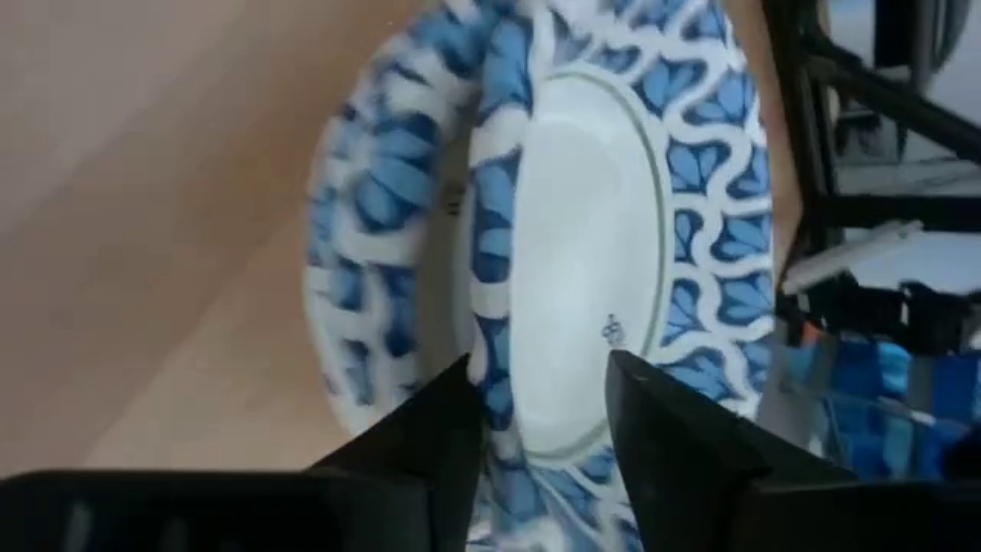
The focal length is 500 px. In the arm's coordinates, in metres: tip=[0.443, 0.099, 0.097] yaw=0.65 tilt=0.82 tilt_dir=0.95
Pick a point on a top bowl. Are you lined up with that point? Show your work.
Top bowl: at (590, 229)
Where the gripper would land if it went straight down: (328, 310)
Gap right in the picture ≈ 0.074 m
Gap up in the picture ≈ 0.028 m
Picture right, in the arm's axes = (cos(yaw), sin(yaw)) = (cos(0.65), sin(0.65)) = (0.796, 0.605)
Picture up, in the arm's axes = (-sin(yaw), cos(yaw)) = (-0.605, 0.796)
Move = gap right * picture right + gap up * picture up = 0.074 * (0.796, 0.605) + 0.028 * (-0.605, 0.796) = (0.042, 0.067) m
New position = tip + move = (0.443, 0.099) + (0.042, 0.067) = (0.485, 0.166) m
Length of the move = sqrt(0.042^2 + 0.067^2) = 0.079 m
Lined up (within 0.02 m)? 0.079 >= 0.02, so no
